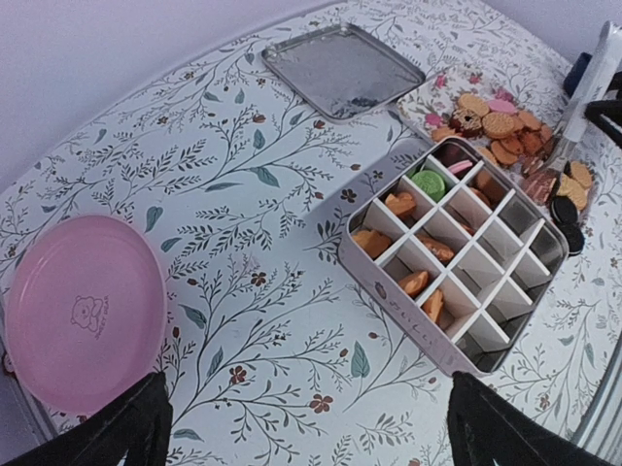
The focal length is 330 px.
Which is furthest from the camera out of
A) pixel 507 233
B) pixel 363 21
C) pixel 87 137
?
pixel 363 21

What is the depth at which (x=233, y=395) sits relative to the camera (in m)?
0.26

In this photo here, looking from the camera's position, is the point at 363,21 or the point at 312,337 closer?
the point at 312,337

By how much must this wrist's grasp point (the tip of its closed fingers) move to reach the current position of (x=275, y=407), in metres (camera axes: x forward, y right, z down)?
(0.160, -0.028, 0.101)

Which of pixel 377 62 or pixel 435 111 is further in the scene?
pixel 377 62

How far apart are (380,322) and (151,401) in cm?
24.1

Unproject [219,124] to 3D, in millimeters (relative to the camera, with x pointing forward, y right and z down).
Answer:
(384, -109, -127)

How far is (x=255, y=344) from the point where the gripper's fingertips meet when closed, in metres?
0.20

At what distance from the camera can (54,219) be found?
1.046 ft

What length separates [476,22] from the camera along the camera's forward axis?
22.20 inches

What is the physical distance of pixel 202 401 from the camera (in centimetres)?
25.2

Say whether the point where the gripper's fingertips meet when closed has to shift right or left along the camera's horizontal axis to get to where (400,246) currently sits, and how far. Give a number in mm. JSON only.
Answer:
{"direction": "right", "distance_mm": 78}

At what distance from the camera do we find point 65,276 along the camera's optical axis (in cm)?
28.4

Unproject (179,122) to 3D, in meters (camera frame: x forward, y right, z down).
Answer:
(0.385, -0.163, -0.134)

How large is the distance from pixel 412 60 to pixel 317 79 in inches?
6.77

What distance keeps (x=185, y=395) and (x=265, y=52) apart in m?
0.45

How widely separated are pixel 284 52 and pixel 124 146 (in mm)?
267

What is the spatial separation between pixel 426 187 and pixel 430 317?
0.13m

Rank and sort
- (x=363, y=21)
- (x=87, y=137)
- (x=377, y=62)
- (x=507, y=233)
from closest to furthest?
(x=507, y=233), (x=87, y=137), (x=377, y=62), (x=363, y=21)

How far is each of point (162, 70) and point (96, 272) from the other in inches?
12.64

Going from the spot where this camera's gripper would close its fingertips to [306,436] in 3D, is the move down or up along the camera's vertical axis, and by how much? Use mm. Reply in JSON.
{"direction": "down", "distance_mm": 125}

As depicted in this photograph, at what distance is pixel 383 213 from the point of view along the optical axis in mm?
282

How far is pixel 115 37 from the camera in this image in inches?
13.42

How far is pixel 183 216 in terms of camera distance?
0.33 m

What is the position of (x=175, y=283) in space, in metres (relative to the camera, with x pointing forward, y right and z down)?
(0.297, -0.127, 0.053)

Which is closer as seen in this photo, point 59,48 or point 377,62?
point 59,48

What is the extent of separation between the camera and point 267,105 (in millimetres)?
401
